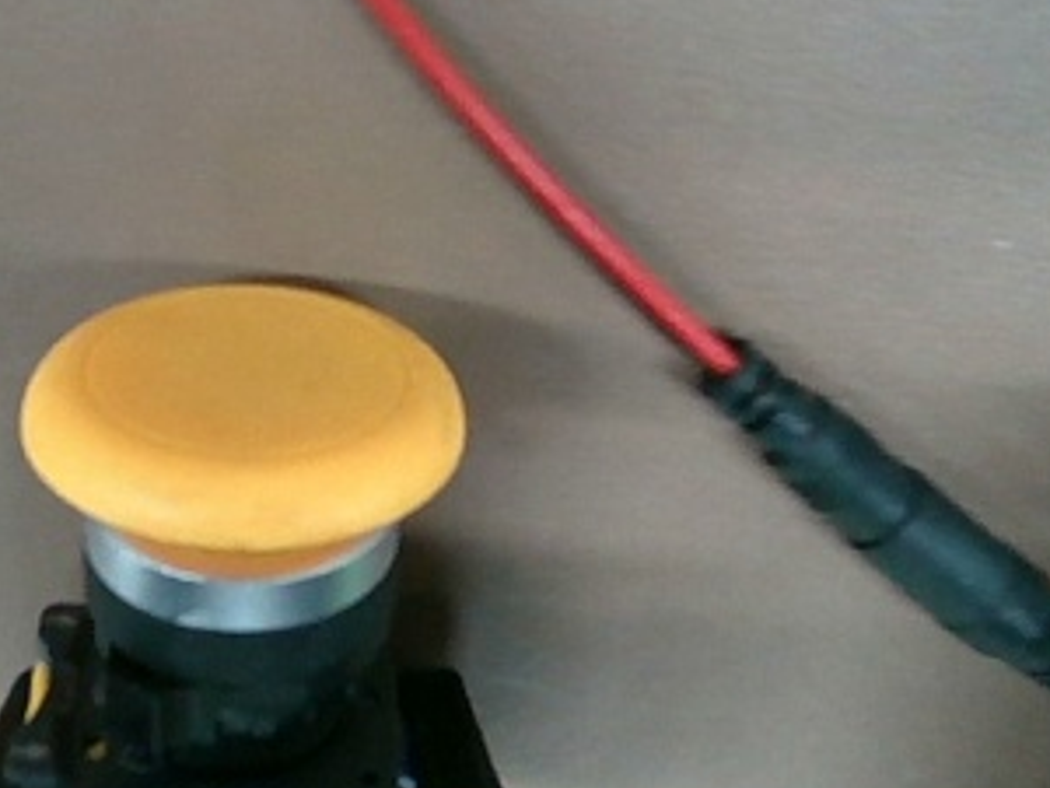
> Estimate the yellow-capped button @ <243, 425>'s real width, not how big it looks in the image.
It measures about 4.0 cm.
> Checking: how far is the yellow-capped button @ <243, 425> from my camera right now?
Close to 11.9 cm.
